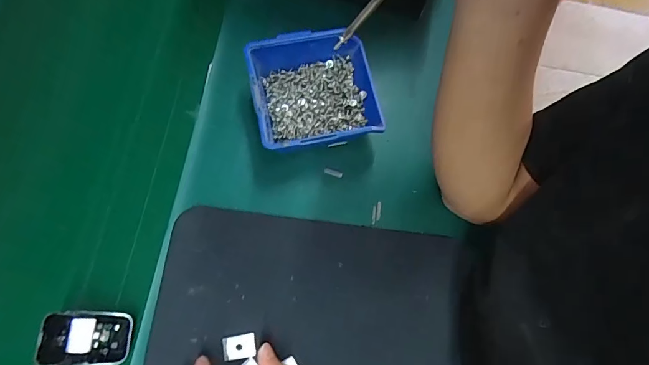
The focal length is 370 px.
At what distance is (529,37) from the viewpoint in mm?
218

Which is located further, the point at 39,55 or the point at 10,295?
the point at 39,55

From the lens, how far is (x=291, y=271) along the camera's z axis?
369 millimetres

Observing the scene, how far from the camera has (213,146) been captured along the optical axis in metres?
0.394

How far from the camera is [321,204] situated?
1.281 ft

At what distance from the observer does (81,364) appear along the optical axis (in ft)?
1.079

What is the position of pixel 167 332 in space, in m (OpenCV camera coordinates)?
(-0.146, 0.139, 0.348)

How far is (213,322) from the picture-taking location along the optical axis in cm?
35.0

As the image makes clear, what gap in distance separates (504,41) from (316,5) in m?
0.270

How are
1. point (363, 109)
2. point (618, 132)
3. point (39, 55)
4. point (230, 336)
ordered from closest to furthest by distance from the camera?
1. point (618, 132)
2. point (230, 336)
3. point (363, 109)
4. point (39, 55)

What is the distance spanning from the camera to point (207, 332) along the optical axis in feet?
1.142

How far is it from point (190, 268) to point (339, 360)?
0.551 ft

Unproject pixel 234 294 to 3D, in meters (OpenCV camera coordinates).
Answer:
(-0.086, 0.107, 0.358)

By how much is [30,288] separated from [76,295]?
0.066 metres

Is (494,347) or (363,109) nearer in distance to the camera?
(494,347)

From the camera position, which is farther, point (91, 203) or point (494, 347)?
point (91, 203)

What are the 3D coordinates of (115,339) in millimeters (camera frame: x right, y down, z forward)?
(-193, 145, 346)

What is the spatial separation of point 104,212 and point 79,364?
0.148 m

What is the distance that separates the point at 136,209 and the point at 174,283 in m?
0.091

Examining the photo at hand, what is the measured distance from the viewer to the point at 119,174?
16.01 inches

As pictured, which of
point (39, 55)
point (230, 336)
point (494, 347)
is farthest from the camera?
point (39, 55)

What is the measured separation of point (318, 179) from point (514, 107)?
20.1 cm

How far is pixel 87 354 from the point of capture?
13.21 inches
